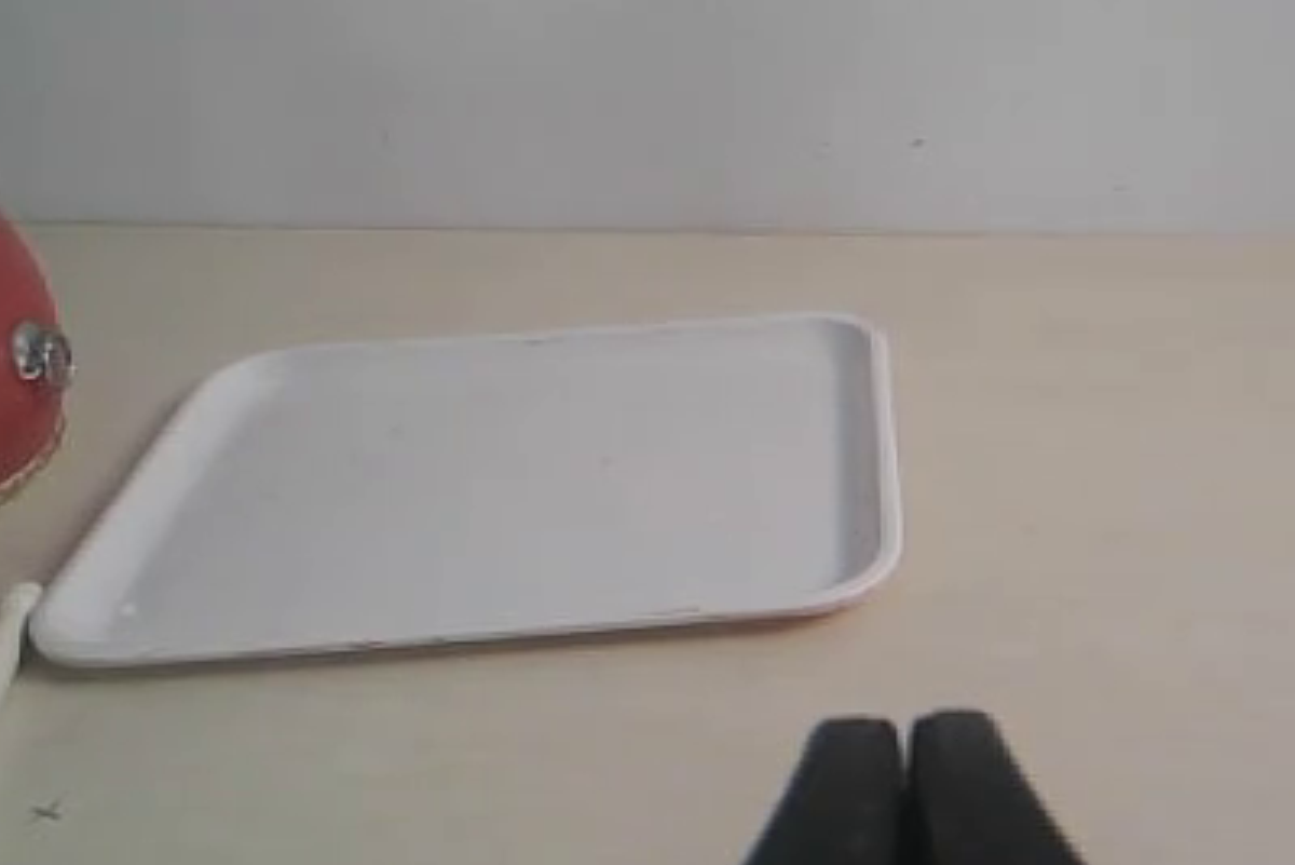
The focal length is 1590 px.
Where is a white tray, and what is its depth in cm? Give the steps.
Location: (396, 494)
Edges: (105, 515), (890, 456)
Apparent size = sqrt((890 - 105)**2 + (515 - 456)**2) = 787 px
True size ~ 26.4 cm
Depth = focal length * true size / apparent size = 1590 * 26.4 / 787 = 53.3 cm
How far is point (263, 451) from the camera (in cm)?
58.2
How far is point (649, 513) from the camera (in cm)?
52.8
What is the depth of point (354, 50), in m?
0.73
